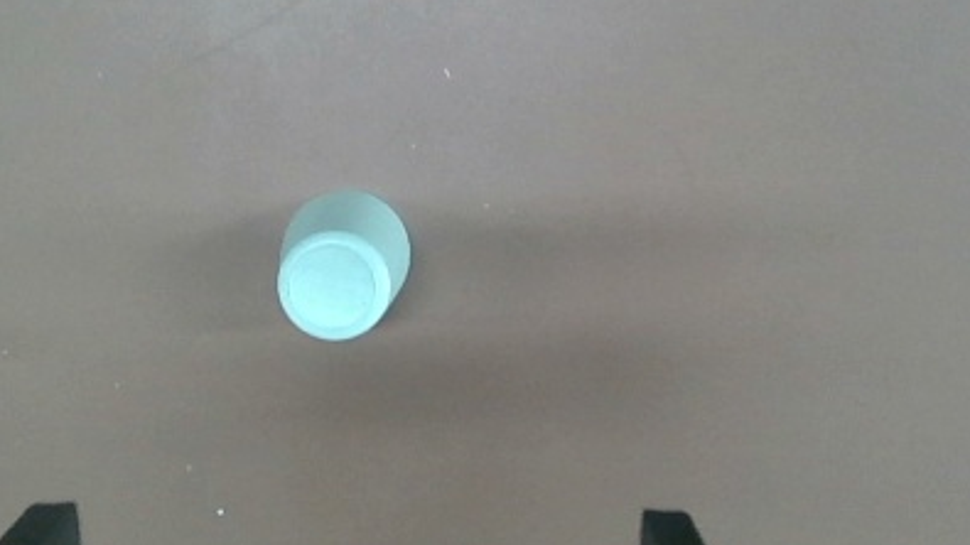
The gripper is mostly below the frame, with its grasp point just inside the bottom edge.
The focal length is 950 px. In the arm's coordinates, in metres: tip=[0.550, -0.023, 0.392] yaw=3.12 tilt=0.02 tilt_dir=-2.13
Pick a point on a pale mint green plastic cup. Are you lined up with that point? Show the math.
Pale mint green plastic cup: pixel (347, 246)
Where the gripper would land: (403, 223)
Gap right in the image ≈ -0.027 m
Gap up in the image ≈ -0.001 m
Image right, in the arm's axes = (cos(yaw), sin(yaw)) = (cos(3.12), sin(3.12)) = (-1.000, 0.022)
Image up, in the arm's axes = (-sin(yaw), cos(yaw)) = (-0.022, -1.000)
Move = gap right × image right + gap up × image up = -0.027 × (-1.000, 0.022) + (-0.001) × (-0.022, -1.000) = (0.027, 0.000) m
New position = tip + move = (0.550, -0.023) + (0.027, 0.000) = (0.577, -0.023) m
Length of the move = √(0.027² + 0.000²) = 0.027 m
Lined up (within 0.02 m)? 0.027 ≥ 0.02, so no
